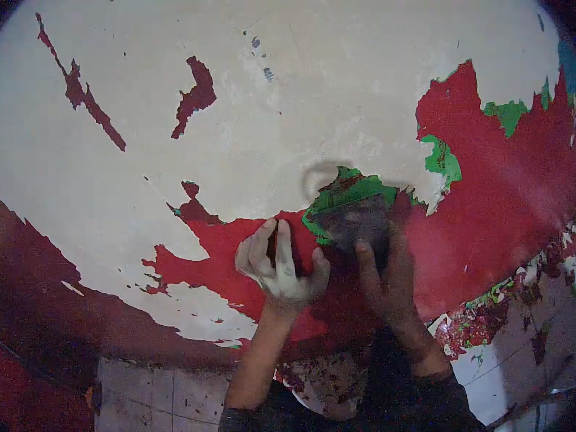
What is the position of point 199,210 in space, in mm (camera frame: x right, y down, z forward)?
(-88, -6, 211)

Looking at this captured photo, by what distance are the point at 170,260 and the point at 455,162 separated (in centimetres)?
37.1

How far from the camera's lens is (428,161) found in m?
0.192

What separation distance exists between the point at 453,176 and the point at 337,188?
0.491ft

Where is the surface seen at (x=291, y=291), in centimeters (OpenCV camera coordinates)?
(0.4, 8.3, 23.6)

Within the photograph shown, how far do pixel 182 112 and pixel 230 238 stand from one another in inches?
5.81

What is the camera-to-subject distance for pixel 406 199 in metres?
0.225

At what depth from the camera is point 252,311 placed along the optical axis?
37.3 centimetres

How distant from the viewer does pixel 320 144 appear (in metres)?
0.177

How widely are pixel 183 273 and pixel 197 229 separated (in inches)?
4.01

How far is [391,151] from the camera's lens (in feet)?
0.609

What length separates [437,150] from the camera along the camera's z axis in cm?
18.3

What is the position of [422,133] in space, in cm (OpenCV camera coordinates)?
(12.6, -7.9, 17.0)

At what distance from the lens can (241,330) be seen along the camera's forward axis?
45.6 cm

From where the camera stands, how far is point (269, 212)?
0.224 metres

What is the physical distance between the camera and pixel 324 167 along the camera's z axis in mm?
194
